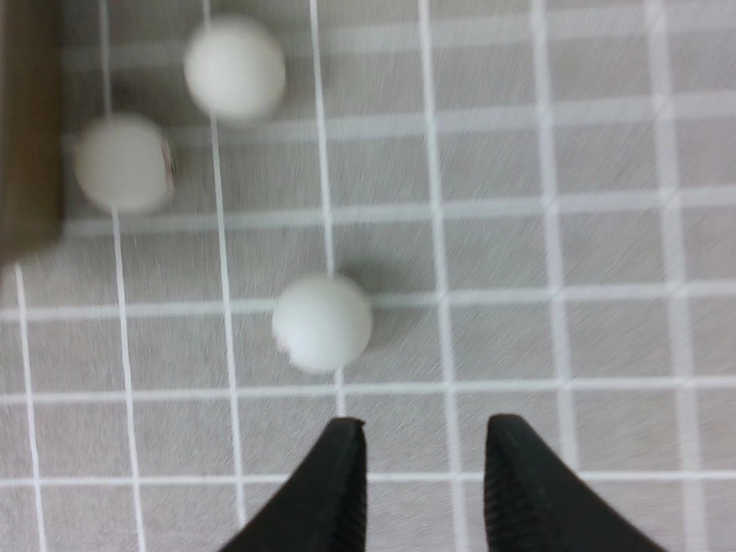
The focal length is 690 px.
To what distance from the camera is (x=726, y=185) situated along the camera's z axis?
0.29 m

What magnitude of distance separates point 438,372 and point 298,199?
99mm

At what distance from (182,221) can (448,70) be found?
0.14 metres

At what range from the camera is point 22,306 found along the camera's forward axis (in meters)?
0.33

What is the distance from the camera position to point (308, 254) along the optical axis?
0.31 m

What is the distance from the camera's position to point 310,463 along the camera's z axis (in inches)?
3.86

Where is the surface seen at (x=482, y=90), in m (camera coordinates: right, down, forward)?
(0.050, -0.080, 0.301)

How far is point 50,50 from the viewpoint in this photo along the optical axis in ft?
1.03

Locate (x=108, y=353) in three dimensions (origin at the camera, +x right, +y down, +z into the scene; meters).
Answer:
(-0.120, 0.036, 0.327)

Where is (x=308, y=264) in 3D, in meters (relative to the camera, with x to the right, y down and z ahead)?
(-0.027, -0.005, 0.313)

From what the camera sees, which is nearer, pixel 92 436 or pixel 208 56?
pixel 208 56

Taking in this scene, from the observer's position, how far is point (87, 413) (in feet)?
1.08

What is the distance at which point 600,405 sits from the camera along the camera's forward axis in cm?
29.6

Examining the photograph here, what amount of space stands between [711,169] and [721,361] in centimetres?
8.1

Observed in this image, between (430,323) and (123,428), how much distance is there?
0.495 feet

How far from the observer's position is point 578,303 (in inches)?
11.66

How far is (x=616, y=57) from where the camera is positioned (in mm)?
294

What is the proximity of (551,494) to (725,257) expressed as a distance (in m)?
0.24

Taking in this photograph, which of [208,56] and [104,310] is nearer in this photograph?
[208,56]

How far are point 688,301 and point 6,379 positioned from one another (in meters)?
0.31
